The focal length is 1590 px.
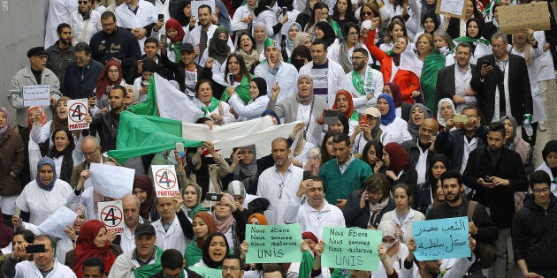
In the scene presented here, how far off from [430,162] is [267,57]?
4332mm

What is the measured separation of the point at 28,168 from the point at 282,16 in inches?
241

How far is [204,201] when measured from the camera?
1767 cm

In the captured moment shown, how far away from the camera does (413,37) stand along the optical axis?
24656mm

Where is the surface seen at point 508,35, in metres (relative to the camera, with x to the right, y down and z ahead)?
(3.47, -1.56, 23.92)

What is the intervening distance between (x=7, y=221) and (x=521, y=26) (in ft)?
23.1

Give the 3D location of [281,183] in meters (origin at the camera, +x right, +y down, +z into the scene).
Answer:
(0.03, 0.50, 17.94)

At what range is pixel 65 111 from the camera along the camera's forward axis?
19.6 m

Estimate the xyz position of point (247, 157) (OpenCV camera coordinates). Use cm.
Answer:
(-37, 22, 1873)

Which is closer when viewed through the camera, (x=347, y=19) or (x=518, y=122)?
(x=518, y=122)

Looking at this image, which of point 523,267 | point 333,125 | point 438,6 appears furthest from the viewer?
point 438,6

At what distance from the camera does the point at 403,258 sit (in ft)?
51.5

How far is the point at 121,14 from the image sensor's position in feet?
77.8

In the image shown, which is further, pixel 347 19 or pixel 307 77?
pixel 347 19

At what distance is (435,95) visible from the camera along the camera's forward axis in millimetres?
20703

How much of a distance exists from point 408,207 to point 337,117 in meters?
2.72

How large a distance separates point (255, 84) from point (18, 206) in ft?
13.0

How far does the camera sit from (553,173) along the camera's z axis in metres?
17.6

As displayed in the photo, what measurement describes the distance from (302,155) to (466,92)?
2.55m

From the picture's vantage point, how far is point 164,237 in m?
16.6

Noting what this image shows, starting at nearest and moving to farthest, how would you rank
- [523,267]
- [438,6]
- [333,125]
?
[523,267]
[333,125]
[438,6]

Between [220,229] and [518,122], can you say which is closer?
[220,229]

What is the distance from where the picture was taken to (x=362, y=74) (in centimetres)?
2102
